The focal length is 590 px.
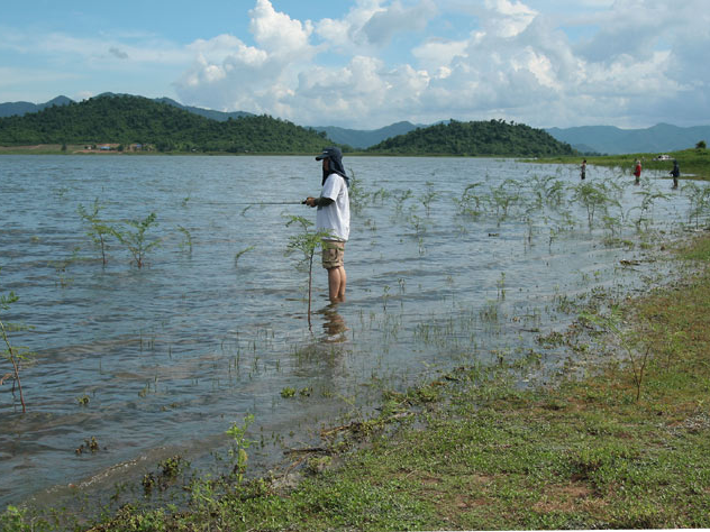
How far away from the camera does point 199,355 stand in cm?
786

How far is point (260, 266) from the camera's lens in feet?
46.8

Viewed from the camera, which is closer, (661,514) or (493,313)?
(661,514)

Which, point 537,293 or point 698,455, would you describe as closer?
point 698,455

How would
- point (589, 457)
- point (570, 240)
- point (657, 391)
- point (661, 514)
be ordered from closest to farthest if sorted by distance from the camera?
point (661, 514), point (589, 457), point (657, 391), point (570, 240)

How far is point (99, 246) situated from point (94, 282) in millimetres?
4650

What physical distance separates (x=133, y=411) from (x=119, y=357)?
1879mm

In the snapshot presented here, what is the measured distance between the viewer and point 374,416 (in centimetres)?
575

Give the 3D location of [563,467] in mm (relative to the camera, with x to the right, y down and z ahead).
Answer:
(1512, 1463, 4213)

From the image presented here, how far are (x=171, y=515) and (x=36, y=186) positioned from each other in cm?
3937

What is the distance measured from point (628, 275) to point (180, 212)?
741 inches

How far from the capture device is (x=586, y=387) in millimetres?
6101

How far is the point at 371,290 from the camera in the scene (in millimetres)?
11597

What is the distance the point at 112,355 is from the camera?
25.7ft

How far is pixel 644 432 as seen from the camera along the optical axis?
479 centimetres

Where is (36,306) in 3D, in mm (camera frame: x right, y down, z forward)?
(-5511, 710, 10282)

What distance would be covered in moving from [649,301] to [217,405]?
285 inches

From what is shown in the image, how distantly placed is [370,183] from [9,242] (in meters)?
31.2

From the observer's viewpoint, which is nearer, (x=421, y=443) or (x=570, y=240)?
(x=421, y=443)

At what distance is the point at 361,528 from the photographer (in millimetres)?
3641

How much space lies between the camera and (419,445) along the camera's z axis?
4.87m

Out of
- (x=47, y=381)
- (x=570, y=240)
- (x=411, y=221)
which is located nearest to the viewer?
(x=47, y=381)

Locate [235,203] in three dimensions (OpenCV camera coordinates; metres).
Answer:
(-5.52, -2.88, 27.23)
